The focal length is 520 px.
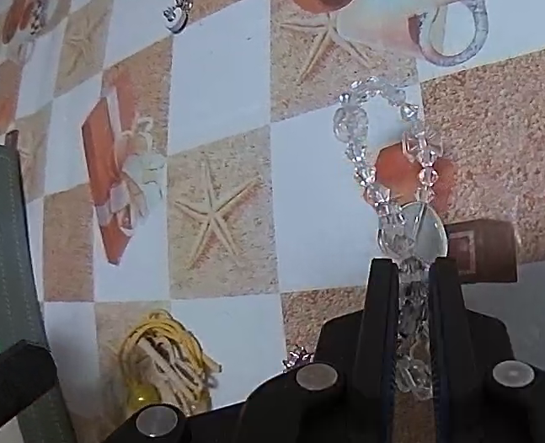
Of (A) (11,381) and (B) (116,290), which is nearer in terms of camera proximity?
(A) (11,381)

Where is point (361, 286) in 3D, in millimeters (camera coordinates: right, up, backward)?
(30, -23, -176)

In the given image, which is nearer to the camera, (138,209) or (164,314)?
(164,314)

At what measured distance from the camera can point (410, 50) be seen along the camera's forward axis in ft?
0.56

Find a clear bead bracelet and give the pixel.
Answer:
(389, 152)

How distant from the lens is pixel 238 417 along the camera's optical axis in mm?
79

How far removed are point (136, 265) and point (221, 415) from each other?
0.575 ft

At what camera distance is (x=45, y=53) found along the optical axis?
0.35 m

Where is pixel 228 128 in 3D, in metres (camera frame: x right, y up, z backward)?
(-0.019, 0.039, -0.222)

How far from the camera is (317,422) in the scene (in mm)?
81

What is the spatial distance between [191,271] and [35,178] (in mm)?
173

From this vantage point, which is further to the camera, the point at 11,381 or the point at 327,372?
the point at 11,381

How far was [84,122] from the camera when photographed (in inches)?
11.80

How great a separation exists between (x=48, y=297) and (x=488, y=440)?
295 mm

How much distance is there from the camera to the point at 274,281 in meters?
0.20

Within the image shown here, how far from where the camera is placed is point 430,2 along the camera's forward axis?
0.553 feet

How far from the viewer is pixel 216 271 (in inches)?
8.57

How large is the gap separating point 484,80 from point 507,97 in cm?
1.0
